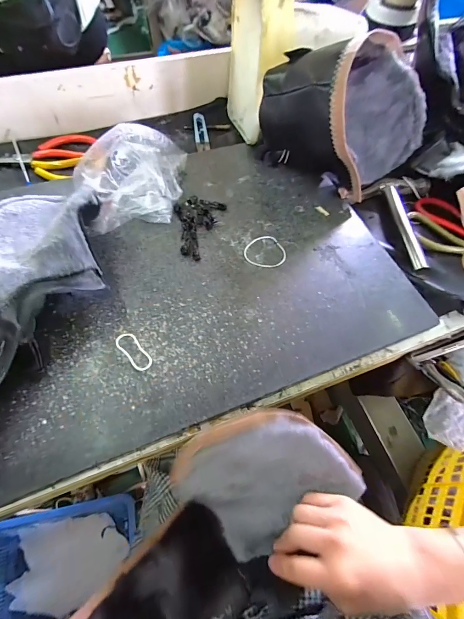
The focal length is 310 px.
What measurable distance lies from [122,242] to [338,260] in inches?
11.51

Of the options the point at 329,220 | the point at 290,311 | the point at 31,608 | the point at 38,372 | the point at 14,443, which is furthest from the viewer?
the point at 31,608

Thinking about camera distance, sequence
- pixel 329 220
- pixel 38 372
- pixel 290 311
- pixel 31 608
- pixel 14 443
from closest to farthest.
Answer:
pixel 14 443 < pixel 38 372 < pixel 290 311 < pixel 329 220 < pixel 31 608

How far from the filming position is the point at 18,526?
87.0 centimetres

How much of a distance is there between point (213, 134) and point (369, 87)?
0.859 ft

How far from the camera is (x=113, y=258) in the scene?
1.322 ft

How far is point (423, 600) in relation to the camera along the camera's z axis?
248 millimetres

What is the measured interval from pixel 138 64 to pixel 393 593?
0.733 meters

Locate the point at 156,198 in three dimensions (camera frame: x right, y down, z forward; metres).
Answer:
(-0.103, -0.152, 0.429)

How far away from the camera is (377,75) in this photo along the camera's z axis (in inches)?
17.11

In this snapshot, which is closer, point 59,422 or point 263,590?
point 59,422

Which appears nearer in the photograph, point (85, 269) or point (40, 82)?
point (85, 269)

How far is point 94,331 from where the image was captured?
0.353 meters

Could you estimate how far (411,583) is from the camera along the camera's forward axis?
253 mm

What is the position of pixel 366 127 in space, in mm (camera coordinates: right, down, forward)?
(206, -280, 480)

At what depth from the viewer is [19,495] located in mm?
280

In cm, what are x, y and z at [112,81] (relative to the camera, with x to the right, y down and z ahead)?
(-19.5, -37.2, 51.1)

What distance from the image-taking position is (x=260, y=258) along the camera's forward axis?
1.371 ft

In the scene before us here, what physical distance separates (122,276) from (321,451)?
0.300 meters

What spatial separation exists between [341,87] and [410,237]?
220 millimetres

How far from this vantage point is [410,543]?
0.272 m

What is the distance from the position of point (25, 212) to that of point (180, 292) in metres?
0.225

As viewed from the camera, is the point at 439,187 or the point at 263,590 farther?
the point at 439,187
